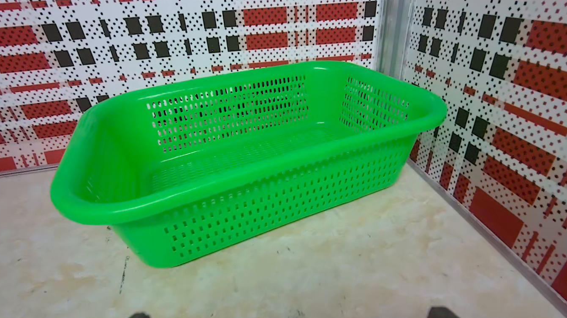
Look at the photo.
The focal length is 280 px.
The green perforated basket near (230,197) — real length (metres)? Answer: 0.38
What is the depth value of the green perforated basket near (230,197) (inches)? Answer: 9
